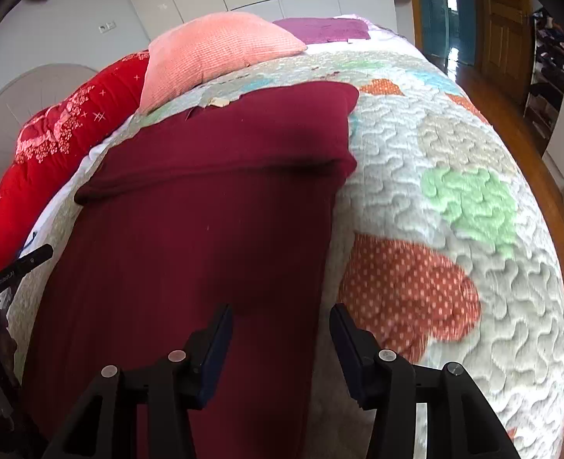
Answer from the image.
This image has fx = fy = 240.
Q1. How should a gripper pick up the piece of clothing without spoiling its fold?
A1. Grip it gently through all the layers and lift slowly so it doesn't come undone.

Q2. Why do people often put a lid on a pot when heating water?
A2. A lid keeps the heat in, so the water boils sooner.

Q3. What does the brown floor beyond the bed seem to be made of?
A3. Wood or wood-look boards

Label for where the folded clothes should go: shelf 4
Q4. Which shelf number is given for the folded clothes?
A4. The folded clothes should go on shelf 4.

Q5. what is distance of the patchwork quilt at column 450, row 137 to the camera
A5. approximately 18.9cm

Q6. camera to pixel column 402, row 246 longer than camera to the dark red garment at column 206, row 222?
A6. no

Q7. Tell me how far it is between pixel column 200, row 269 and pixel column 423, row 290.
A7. approximately 14.4cm

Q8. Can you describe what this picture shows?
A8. A partly folded dark red garment lies on a bed with a patterned quilt and several pillows, with black gripper fingers in the foreground.

